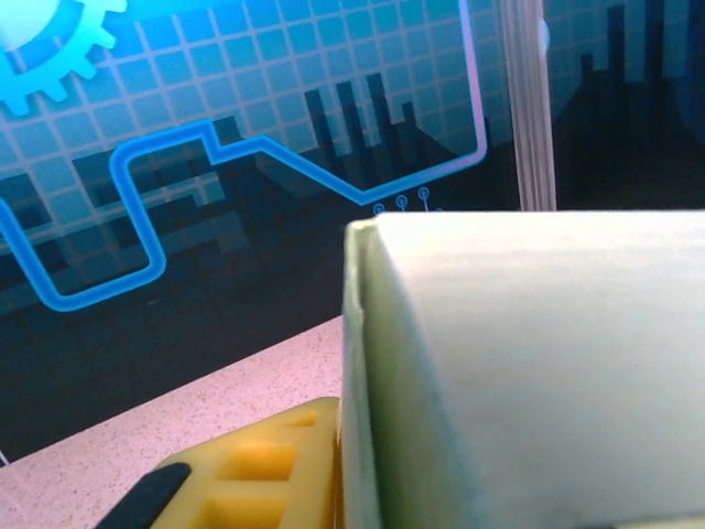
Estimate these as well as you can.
### What's the 3D distance the surface at (345, 115) to the surface at (653, 171)?
The distance of the surface at (345, 115) from the surface at (653, 171) is about 0.382 m.

### What's the camera depth reading for the surface at (223, 370)?
The camera sees the surface at (223, 370) at a depth of 0.549 m.

### How much farther away does the surface at (653, 171) sit than the surface at (38, 231)?
Along the optical axis, the surface at (653, 171) is offset behind the surface at (38, 231) by 0.071 m.

### Estimate the distance between the camera and the surface at (345, 115).
Along the camera's viewing axis, the surface at (345, 115) is 0.542 m out.

